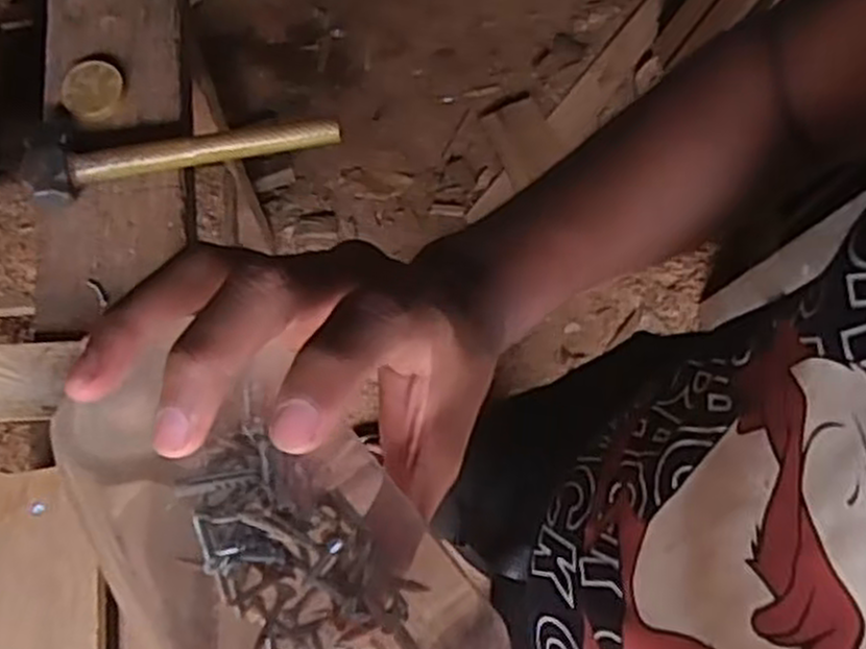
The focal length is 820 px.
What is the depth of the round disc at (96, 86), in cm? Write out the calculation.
Opposite edges: (60, 90), (124, 90)
Physical span ≈ 6.4 cm
Span in pixels = 124 - 60 = 64 px
Distance from the camera = focal length * physical span / span in pixels = 820 * 6.4 / 64 = 82.0 cm
